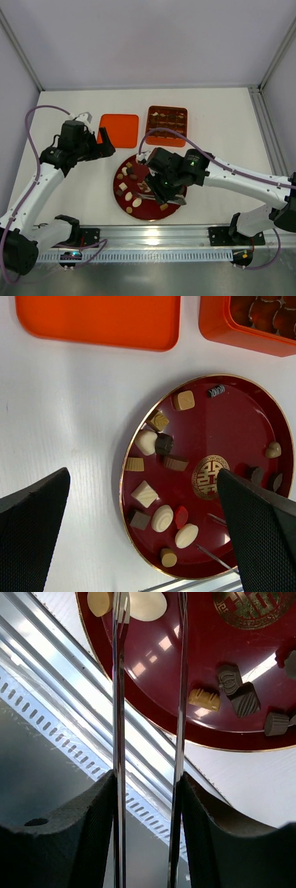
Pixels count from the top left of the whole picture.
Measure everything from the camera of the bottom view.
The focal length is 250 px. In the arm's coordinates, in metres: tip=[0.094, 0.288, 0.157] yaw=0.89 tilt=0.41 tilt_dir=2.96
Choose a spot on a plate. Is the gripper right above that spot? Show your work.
Plate: at (202, 655)
Where the gripper would land: (176, 698)
Offset right in the picture ~ 0.022 m
Offset up in the picture ~ 0.046 m
Picture right, in the arm's axes = (cos(yaw), sin(yaw)) = (cos(0.89), sin(0.89)) = (0.629, 0.777)
Picture up, in the arm's axes = (-sin(yaw), cos(yaw)) = (-0.777, 0.629)
Move = offset right * picture right + offset up * picture up = 0.022 * (0.629, 0.777) + 0.046 * (-0.777, 0.629) = (-0.022, 0.046) m
Goal = tip + move = (0.094, 0.288) + (-0.022, 0.046) = (0.072, 0.334) m
Distance to move = sqrt((-0.022)**2 + 0.046**2) = 0.051 m
Lined up (within 0.02 m)? 0.051 >= 0.02, so no
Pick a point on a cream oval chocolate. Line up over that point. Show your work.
Cream oval chocolate: at (146, 604)
Where the gripper would land: (176, 698)
Offset right in the picture ~ -0.028 m
Offset up in the picture ~ 0.089 m
Picture right, in the arm's axes = (cos(yaw), sin(yaw)) = (cos(0.89), sin(0.89)) = (0.629, 0.777)
Picture up, in the arm's axes = (-sin(yaw), cos(yaw)) = (-0.777, 0.629)
Move = offset right * picture right + offset up * picture up = -0.028 * (0.629, 0.777) + 0.089 * (-0.777, 0.629) = (-0.087, 0.034) m
Goal = tip + move = (0.094, 0.288) + (-0.087, 0.034) = (0.007, 0.322) m
Distance to move = sqrt((-0.087)**2 + 0.034**2) = 0.093 m
Lined up before the move (within 0.02 m)? 0.093 >= 0.02, so no
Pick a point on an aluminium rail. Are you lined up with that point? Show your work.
Aluminium rail: at (44, 687)
Where the gripper would land: (176, 698)
Offset right in the picture ~ -0.158 m
Offset up in the picture ~ 0.002 m
Picture right, in the arm's axes = (cos(yaw), sin(yaw)) = (cos(0.89), sin(0.89)) = (0.629, 0.777)
Picture up, in the arm's axes = (-sin(yaw), cos(yaw)) = (-0.777, 0.629)
Move = offset right * picture right + offset up * picture up = -0.158 * (0.629, 0.777) + 0.002 * (-0.777, 0.629) = (-0.101, -0.122) m
Goal = tip + move = (0.094, 0.288) + (-0.101, -0.122) = (-0.007, 0.166) m
Distance to move = sqrt((-0.101)**2 + (-0.122)**2) = 0.158 m
Lined up (within 0.02 m)? 0.158 >= 0.02, so no
